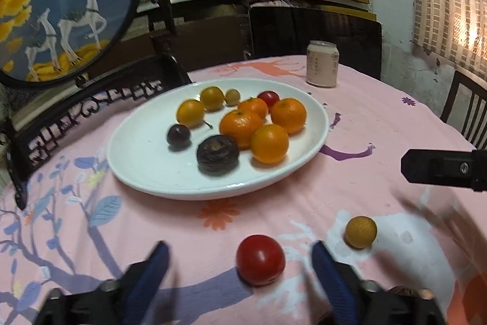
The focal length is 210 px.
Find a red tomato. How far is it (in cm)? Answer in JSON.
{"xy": [260, 259], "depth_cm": 11.4}
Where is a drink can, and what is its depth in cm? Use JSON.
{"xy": [323, 63], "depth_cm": 32.6}
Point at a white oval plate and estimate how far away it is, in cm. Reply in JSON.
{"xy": [157, 177], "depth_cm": 19.7}
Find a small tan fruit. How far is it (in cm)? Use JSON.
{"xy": [361, 231], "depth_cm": 12.8}
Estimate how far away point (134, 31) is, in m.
0.754
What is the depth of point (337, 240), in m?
0.144
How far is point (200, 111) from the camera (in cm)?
25.0
